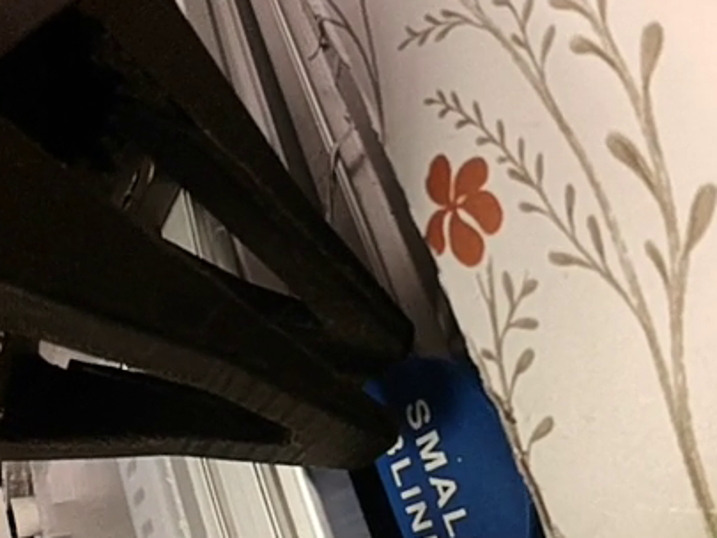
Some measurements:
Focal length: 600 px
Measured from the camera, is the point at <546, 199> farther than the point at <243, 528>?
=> nope
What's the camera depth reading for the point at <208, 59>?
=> 0.088 m
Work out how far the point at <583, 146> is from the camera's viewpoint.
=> 0.063 m
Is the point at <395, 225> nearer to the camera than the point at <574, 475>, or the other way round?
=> the point at <574, 475>
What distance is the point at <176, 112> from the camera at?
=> 0.081 m
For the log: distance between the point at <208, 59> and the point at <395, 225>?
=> 0.049 m
